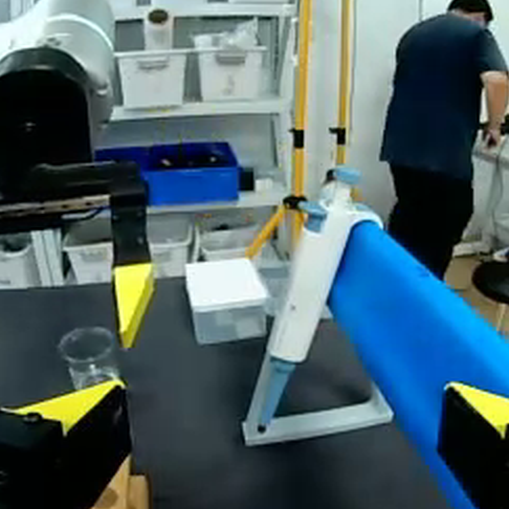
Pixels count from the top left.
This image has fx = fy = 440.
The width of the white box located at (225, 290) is 0.105 m.
